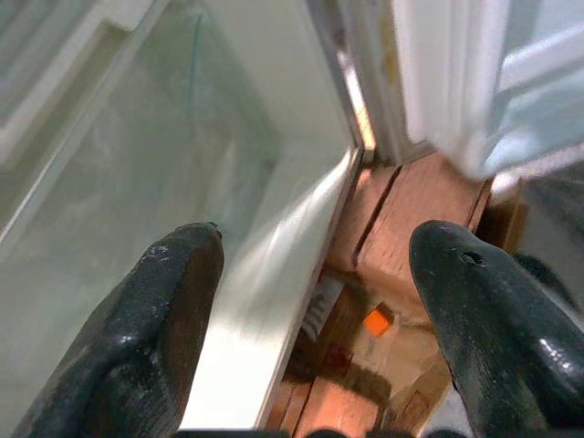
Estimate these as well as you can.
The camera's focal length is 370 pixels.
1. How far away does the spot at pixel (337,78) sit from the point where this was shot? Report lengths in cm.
Roughly 33.6 centimeters.
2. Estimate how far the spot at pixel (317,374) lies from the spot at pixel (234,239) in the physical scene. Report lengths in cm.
Roughly 23.6 centimeters.
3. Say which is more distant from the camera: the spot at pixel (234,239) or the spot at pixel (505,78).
The spot at pixel (234,239).
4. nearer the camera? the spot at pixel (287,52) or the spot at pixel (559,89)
The spot at pixel (559,89).
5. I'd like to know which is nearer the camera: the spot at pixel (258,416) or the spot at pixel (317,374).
The spot at pixel (258,416).
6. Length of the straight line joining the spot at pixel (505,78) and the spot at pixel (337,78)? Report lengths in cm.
Roughly 14.7 centimeters.
